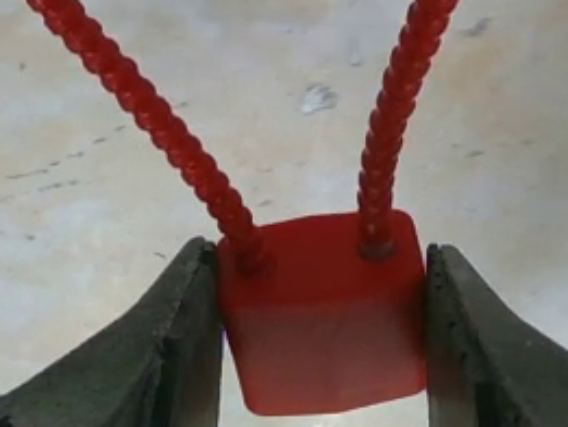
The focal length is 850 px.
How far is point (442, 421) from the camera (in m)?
0.12
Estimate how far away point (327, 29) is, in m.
0.20
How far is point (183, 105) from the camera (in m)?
0.21
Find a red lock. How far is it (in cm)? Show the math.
Position in the image: (325, 330)
Opposite edges: (319, 217), (327, 412)
Apparent span = sqrt((327 - 319)^2 + (412 - 217)^2) = 195 px
Real span: about 3.4 cm
Distance = focal length * real span / apparent span = 850 * 3.4 / 195 = 14.8 cm
